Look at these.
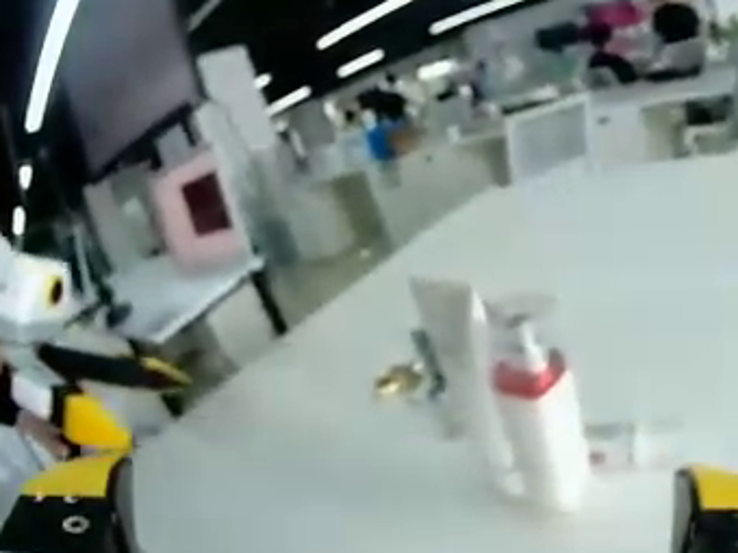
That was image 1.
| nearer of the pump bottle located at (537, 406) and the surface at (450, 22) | pump bottle located at (537, 406) |
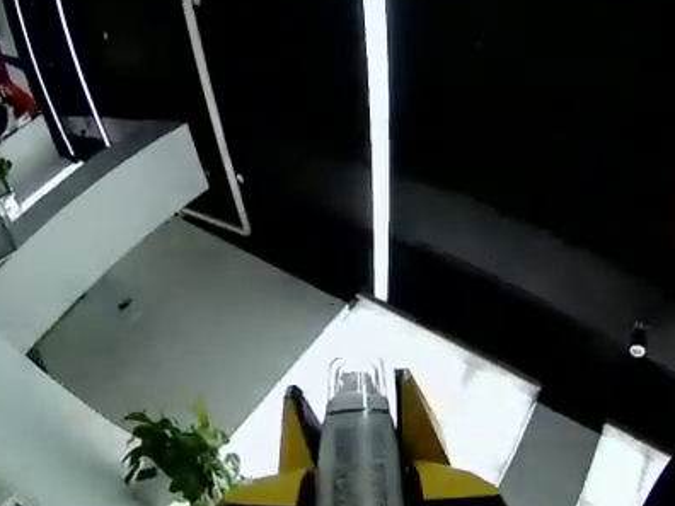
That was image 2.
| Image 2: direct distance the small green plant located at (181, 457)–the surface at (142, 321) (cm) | 260 |
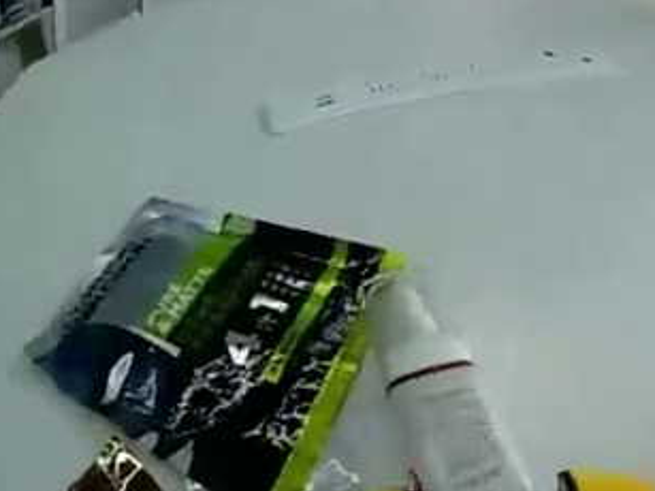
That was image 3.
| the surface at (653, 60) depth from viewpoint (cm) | 32 |
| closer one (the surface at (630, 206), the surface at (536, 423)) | surface at (536, 423) |
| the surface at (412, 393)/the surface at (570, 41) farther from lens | surface at (570, 41) |
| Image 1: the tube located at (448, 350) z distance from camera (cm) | 29 |
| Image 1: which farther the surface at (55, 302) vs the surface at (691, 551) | surface at (55, 302) |
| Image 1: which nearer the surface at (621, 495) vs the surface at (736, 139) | surface at (621, 495) |
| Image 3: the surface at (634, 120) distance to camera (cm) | 25 |
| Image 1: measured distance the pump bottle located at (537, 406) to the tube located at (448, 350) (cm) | 7 |
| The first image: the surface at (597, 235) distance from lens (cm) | 70 |
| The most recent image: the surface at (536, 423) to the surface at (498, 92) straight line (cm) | 23 |
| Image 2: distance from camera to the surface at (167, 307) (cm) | 312 |
